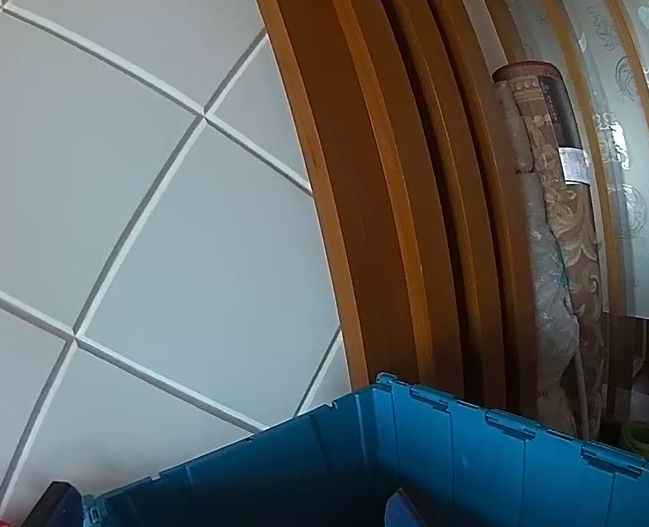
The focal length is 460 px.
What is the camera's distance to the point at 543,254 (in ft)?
3.364

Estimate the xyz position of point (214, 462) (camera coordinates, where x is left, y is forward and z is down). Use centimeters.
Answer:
(11.7, 45.3, 21.7)

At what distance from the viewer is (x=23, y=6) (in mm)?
560

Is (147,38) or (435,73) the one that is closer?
(147,38)

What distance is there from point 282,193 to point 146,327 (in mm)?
331

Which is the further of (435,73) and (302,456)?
(435,73)

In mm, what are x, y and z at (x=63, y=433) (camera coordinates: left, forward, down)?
(396, 577, 249)

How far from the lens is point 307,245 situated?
32.60 inches

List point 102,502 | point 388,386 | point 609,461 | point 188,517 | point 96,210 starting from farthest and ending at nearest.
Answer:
1. point 96,210
2. point 388,386
3. point 188,517
4. point 102,502
5. point 609,461

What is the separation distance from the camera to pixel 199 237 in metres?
0.717

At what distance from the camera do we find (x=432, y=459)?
0.494 m

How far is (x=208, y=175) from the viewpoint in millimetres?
731

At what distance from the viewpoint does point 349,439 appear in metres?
0.555

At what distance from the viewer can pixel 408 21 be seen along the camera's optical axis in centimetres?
80.2

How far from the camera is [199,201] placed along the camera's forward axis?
72.0cm

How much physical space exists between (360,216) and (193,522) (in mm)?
527

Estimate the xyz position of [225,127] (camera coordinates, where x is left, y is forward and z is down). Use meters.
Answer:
(0.159, 0.750, -0.238)

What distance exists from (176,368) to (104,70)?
0.512 metres

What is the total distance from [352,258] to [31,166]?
0.523m

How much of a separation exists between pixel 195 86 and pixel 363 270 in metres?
0.420

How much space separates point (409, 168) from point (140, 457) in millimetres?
659

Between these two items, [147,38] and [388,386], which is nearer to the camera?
[388,386]

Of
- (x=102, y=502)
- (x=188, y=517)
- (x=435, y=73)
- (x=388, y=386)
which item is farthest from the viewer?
(x=435, y=73)
